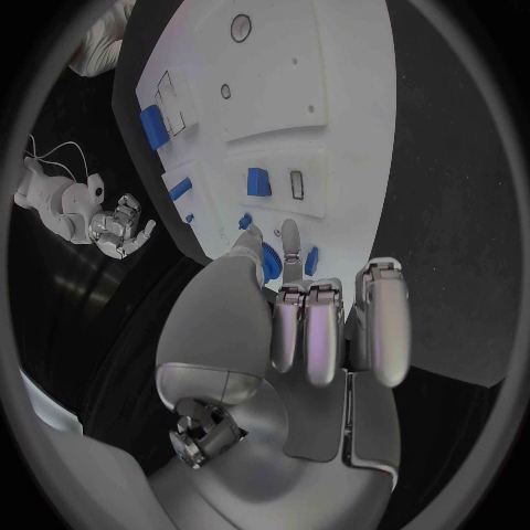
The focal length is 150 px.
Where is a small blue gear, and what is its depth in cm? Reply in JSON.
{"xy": [273, 267], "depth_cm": 23.7}
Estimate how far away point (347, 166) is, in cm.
10.0
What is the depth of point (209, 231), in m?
0.289
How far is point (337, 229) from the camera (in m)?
0.140
